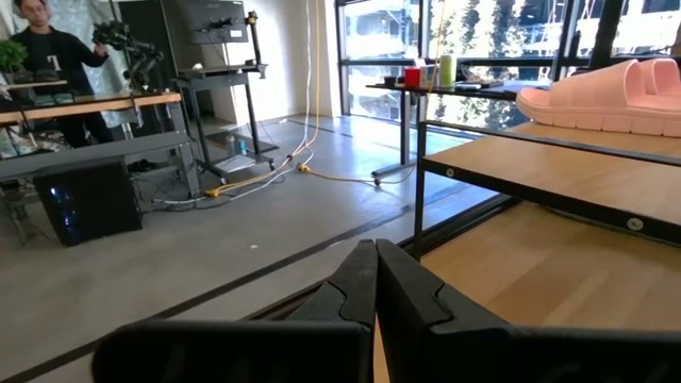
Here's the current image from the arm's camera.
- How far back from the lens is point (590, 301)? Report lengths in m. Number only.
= 0.279
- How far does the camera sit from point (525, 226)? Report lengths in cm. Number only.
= 39.6
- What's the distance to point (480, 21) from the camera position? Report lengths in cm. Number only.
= 307.0
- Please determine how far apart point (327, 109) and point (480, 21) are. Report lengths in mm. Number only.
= 1983
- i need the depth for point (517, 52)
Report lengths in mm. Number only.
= 2926
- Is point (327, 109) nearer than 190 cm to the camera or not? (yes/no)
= No
